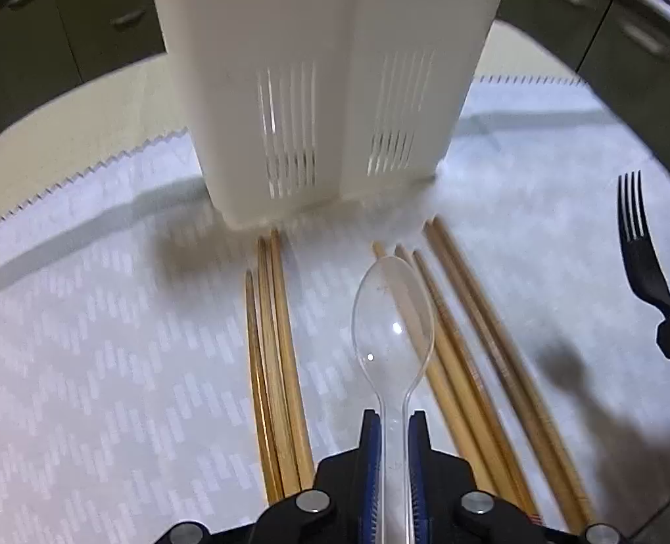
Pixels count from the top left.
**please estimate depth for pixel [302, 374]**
About 182 millimeters

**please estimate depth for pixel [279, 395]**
About 174 millimeters

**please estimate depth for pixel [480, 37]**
About 155 millimeters

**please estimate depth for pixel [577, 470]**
About 153 millimeters

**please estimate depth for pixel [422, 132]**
About 203 millimeters

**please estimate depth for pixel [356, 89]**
About 166 millimeters

